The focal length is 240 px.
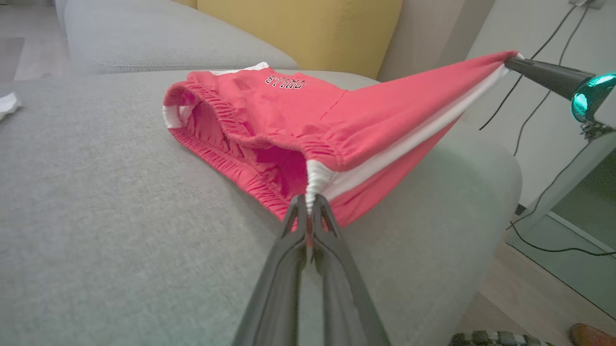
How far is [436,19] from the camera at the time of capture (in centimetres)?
73.7

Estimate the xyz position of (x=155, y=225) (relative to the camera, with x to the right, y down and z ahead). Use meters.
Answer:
(-0.093, 0.025, 0.141)

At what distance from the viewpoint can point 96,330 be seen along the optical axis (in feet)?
0.33

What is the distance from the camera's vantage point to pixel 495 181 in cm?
31.5

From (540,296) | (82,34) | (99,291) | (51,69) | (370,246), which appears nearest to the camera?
(99,291)

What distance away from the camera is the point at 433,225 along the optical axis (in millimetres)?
216

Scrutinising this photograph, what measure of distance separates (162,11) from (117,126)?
0.85 m

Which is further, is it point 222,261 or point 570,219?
point 570,219

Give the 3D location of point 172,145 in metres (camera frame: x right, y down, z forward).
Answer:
(-0.114, -0.032, 0.195)

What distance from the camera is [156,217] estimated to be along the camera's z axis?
145 millimetres

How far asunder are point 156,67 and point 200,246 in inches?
20.00

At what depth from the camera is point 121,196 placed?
0.15m

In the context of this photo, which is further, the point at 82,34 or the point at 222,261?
the point at 82,34

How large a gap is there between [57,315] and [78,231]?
0.149ft

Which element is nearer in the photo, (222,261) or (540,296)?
(222,261)

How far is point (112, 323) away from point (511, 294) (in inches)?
41.21

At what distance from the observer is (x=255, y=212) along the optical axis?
6.58 inches

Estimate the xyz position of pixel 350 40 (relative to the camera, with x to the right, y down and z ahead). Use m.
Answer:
(0.129, -0.443, 0.718)

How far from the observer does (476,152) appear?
0.37 m

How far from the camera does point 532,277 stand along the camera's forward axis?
827mm

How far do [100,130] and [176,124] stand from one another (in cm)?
6.2

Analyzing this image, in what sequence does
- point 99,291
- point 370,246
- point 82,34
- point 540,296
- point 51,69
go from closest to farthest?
point 99,291, point 370,246, point 82,34, point 540,296, point 51,69

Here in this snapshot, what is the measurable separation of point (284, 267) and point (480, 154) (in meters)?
0.41
